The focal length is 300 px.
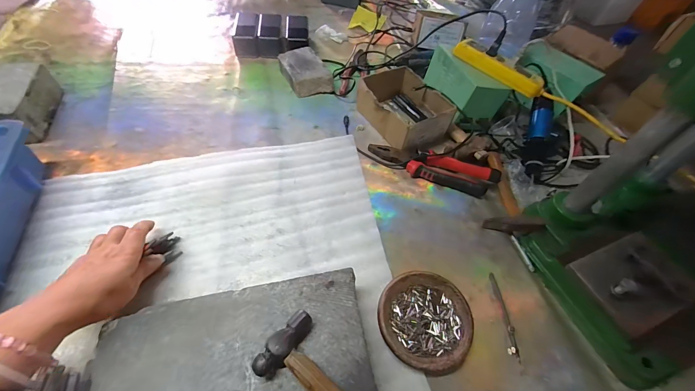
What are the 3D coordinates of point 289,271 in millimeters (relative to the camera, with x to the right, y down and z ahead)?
(-76, 99, 394)

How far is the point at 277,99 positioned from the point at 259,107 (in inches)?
1.92

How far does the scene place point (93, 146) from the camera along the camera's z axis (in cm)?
49.6

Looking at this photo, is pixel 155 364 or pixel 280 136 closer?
pixel 155 364

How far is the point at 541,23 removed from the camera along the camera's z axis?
907 mm

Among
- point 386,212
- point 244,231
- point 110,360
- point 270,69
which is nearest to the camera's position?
point 110,360

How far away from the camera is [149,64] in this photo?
2.180ft

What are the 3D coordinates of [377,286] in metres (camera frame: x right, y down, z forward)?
(0.038, 0.117, 0.388)

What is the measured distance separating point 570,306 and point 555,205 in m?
0.15

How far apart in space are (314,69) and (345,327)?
0.53 meters

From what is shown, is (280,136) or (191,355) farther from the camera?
(280,136)

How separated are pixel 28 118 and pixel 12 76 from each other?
0.296ft

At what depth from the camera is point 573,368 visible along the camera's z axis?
357mm

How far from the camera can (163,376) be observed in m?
0.27

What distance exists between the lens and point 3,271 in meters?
0.35

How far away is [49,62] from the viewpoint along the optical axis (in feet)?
2.10

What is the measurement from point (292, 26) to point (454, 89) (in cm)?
43.3

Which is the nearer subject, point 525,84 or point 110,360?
point 110,360

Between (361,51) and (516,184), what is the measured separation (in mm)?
494

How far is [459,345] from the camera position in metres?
0.35

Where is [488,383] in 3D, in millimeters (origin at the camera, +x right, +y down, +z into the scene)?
(158, 211, 339)

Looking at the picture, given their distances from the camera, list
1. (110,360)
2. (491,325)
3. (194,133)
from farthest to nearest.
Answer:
(194,133) > (491,325) > (110,360)

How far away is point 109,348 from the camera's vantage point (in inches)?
10.87
